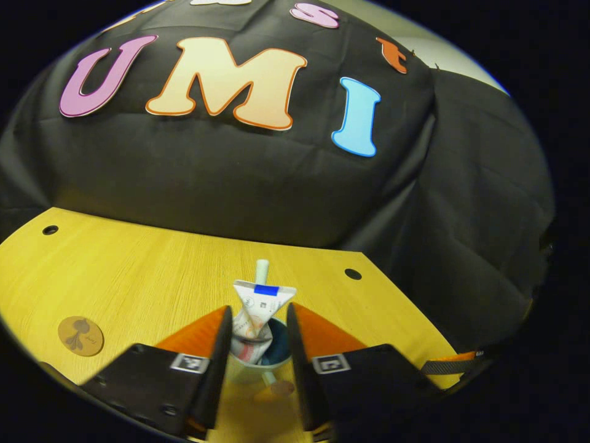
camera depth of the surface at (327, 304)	40.8 cm
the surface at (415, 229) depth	67.5 cm
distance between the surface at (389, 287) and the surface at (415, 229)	28.7 cm
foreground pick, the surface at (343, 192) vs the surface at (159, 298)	the surface at (159, 298)
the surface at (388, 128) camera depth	52.9 cm
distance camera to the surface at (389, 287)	55.8 cm
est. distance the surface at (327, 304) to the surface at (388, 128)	61.6 cm
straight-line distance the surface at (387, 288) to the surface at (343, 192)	37.2 cm
